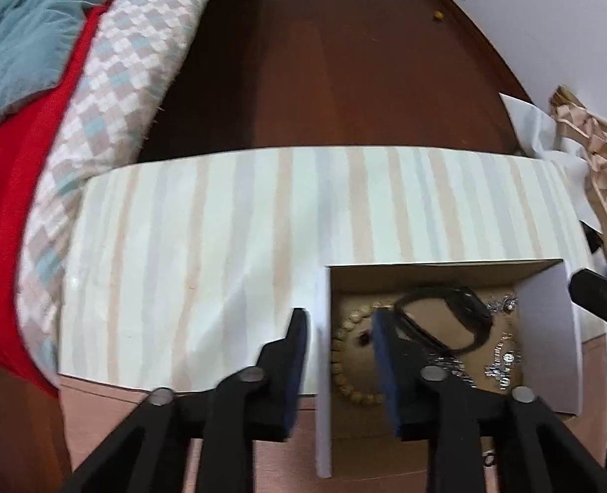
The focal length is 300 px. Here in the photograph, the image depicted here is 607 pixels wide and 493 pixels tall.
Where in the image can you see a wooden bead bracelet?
(347, 376)

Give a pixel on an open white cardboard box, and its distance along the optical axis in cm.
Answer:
[551,336], 16.4 cm

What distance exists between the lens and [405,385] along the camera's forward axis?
2.99 inches

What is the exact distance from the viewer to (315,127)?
83.4 centimetres

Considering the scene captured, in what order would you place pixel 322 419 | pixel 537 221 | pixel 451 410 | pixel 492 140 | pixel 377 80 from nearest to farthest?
pixel 451 410, pixel 322 419, pixel 537 221, pixel 492 140, pixel 377 80

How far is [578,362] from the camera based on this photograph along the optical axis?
0.130m

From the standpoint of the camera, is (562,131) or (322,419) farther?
(562,131)

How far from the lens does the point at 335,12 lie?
1085 millimetres

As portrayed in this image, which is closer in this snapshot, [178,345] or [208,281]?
[178,345]

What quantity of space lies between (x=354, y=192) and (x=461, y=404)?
0.702ft

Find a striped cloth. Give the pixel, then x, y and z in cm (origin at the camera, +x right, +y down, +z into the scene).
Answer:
[216,247], at (-7.3, 0.1, 24.5)

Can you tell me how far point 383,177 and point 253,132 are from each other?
67.2 centimetres

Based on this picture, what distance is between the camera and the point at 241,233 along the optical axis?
0.811 ft

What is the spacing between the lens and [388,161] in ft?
0.876

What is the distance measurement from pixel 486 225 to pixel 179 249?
276mm

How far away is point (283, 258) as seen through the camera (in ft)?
0.779

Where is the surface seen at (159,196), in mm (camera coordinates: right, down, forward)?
(-139, -46, 265)

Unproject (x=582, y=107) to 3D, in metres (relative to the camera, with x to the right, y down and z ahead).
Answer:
(0.748, -0.380, 0.493)

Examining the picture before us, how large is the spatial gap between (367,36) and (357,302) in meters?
1.207

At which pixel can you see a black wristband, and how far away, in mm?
(453, 317), 216 mm

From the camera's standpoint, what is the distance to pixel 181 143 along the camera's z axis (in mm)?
836
